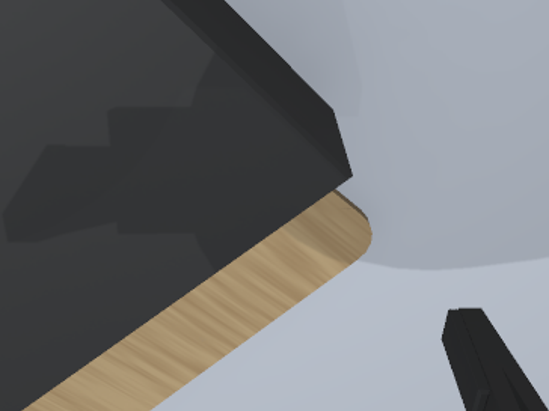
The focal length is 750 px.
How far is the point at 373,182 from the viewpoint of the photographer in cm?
16.1

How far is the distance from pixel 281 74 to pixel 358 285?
67 millimetres

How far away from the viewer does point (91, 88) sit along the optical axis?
112mm

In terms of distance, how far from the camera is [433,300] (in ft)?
0.605

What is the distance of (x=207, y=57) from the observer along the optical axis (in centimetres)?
11.1

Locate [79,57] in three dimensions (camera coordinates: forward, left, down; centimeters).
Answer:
(10.9, 2.9, -2.2)

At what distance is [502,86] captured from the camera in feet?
0.490

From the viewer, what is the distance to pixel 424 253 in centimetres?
17.5

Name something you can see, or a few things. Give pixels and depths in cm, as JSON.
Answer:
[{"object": "box", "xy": [3, 140], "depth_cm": 11.7}]

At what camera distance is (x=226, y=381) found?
0.197 meters

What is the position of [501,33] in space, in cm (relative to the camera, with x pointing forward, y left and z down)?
(14.2, -4.3, -3.2)

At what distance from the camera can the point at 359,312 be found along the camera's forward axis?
185mm
